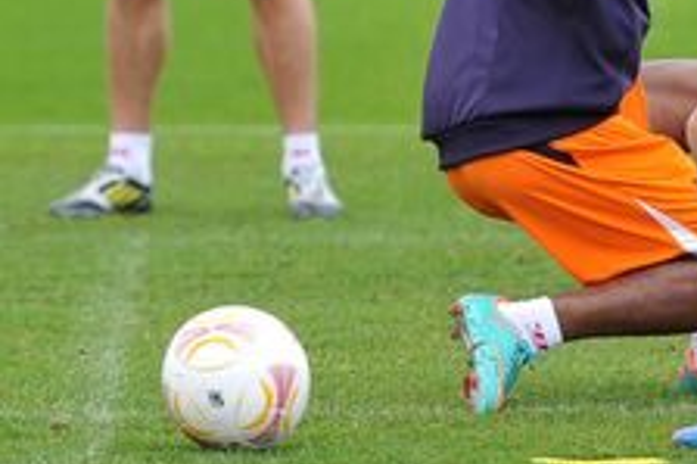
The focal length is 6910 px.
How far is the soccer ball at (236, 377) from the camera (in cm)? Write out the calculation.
Opposite edges: (160, 376), (311, 376)
True size ≈ 29.1 cm
Size in the image = 311 - 160 = 151 px
Depth = focal length * true size / size in the image = 6910 * 29.1 / 151 = 1331.7 cm
